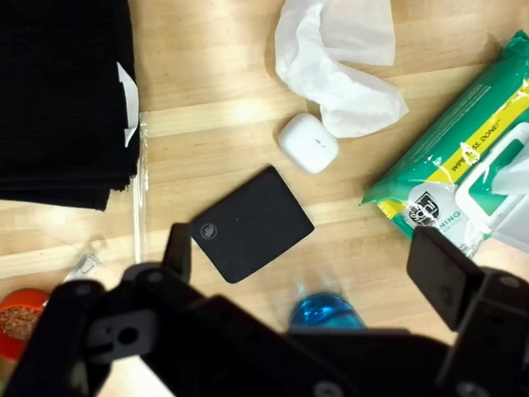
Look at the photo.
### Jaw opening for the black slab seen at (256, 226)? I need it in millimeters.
approx. 118 millimeters

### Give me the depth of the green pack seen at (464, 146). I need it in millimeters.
approx. 413 millimeters

